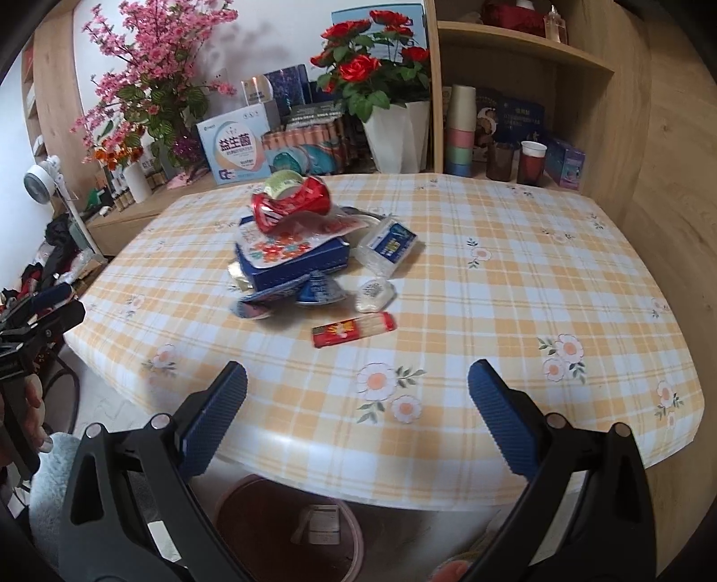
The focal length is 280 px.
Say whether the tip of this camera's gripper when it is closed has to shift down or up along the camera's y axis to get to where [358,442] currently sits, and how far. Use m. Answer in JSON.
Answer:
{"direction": "down", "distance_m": 0.091}

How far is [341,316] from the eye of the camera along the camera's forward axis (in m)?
0.30

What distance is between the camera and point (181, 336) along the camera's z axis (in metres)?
0.30

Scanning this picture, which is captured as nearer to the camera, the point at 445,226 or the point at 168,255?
the point at 445,226

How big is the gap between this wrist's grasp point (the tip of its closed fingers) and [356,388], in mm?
123

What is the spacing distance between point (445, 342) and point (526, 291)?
135 millimetres

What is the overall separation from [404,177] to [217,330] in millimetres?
479

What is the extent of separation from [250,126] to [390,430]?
31.48 inches

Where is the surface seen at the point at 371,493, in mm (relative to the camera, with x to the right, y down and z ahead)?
(10, 167, 178)

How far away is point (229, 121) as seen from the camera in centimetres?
64.1

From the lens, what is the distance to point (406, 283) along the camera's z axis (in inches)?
12.96

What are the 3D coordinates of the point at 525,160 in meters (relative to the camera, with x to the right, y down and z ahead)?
(0.393, -0.301, 0.515)

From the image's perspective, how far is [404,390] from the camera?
23.2 centimetres

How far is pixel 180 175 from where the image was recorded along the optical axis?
99.0 cm

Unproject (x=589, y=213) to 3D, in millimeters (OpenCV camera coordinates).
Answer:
(493, -157, 419)

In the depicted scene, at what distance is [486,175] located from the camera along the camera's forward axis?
0.61 m

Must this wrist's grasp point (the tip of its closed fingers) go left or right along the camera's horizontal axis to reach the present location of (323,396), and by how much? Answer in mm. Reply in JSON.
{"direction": "left", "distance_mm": 33}

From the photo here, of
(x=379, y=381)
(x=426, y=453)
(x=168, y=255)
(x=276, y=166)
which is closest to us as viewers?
(x=426, y=453)

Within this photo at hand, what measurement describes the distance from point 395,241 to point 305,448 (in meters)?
0.25

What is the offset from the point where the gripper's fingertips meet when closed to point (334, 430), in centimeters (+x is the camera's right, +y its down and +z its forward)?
(-2.1, 8.5, 8.2)

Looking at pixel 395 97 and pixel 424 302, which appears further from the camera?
pixel 395 97

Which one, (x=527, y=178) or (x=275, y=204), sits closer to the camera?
(x=275, y=204)

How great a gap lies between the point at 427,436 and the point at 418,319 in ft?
0.41

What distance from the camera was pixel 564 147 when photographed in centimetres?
49.4

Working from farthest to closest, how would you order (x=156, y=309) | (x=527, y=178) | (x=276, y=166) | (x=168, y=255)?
(x=276, y=166) → (x=527, y=178) → (x=168, y=255) → (x=156, y=309)

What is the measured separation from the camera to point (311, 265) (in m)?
0.32

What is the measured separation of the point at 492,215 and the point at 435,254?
16.3cm
